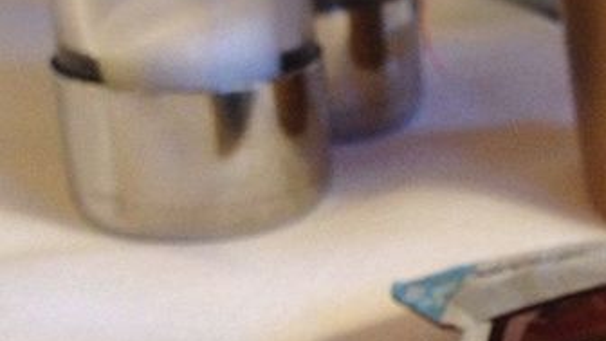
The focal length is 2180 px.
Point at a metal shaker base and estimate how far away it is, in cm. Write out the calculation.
Location: (195, 154)
Endpoints: (69, 157), (325, 150)
Span in pixels = √((325 − 69)² + (157 − 150)²) = 256 px
True span ≈ 4.1 cm
Distance = focal length × true span / span in pixels = 2180 × 4.1 / 256 = 34.9 cm
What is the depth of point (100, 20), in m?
0.338
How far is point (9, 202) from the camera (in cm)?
36.7
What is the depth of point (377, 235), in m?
0.358
